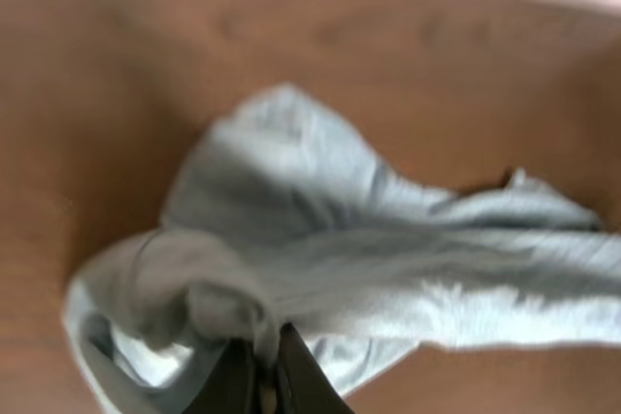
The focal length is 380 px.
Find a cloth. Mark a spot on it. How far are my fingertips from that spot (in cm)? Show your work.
Where the fingertips would meet: at (262, 339), depth ≈ 9.5 cm
Cloth: at (305, 240), depth ≈ 30.4 cm
Ahead = object depth - fingertip depth = 30.4 - 9.5 = 20.9 cm
Right of the fingertips ≈ 3.2 cm
Down from the fingertips ≈ -0.7 cm
Total distance = √(ahead² + right² + down²) = √(20.9² + 3.2² + (-0.7)²) = 21.2 cm
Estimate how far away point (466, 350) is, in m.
0.330
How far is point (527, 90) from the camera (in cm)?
46.2
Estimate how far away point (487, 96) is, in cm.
43.2
